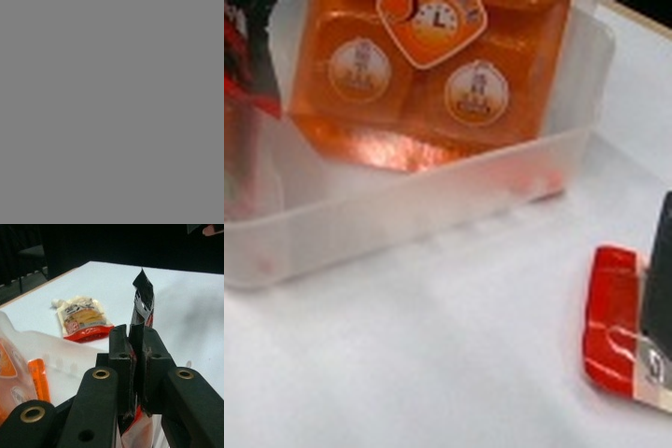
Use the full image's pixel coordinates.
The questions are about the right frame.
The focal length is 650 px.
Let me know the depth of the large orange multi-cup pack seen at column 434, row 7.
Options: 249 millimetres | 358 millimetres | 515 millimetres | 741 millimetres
358 millimetres
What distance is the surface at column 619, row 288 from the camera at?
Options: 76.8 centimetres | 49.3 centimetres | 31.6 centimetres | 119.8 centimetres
31.6 centimetres
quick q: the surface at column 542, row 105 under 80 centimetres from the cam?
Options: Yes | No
Yes
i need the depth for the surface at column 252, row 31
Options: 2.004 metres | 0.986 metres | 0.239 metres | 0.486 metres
0.239 metres
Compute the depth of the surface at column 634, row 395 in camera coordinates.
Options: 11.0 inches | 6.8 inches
11.0 inches
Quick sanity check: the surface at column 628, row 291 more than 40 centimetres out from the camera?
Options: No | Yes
No
